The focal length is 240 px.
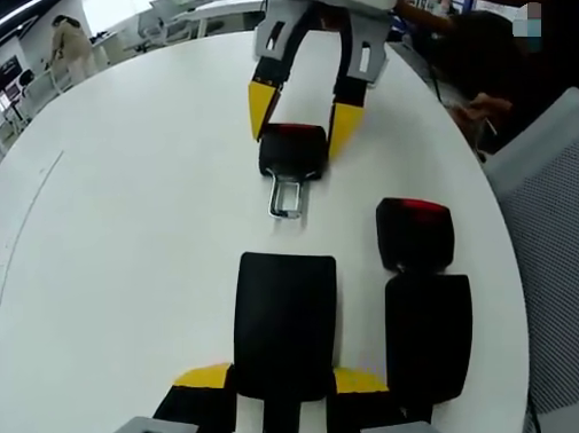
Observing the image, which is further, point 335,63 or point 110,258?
point 335,63

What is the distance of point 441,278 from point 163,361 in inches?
6.87

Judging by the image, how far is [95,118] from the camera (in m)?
0.271

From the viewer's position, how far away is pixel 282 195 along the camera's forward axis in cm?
18.0

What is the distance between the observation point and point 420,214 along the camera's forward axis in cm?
14.2

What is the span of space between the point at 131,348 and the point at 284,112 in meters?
0.250

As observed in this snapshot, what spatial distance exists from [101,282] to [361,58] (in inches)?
10.42

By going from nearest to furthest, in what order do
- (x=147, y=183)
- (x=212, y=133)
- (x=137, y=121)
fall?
(x=147, y=183) < (x=212, y=133) < (x=137, y=121)

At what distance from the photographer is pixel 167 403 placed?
0.056 metres

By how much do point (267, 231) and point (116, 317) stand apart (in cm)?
12.6

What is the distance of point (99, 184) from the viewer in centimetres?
19.1

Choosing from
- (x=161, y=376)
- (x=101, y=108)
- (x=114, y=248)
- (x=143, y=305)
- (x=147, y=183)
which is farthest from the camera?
(x=101, y=108)

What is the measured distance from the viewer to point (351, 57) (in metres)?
0.157

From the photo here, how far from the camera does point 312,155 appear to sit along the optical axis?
18.1cm

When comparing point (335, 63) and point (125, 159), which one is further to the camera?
point (335, 63)

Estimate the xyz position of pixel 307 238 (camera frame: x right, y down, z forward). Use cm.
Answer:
(1.2, 1.5, 16.2)

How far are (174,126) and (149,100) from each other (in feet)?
0.356

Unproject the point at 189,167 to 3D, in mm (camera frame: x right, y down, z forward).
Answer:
(-86, -44, 196)

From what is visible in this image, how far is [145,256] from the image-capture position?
0.152m

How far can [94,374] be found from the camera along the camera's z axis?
10.2 centimetres

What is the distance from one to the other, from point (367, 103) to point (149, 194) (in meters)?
0.253

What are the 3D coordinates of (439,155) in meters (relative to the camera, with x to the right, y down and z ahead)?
(0.159, -0.070, 0.218)

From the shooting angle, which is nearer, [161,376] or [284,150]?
[161,376]
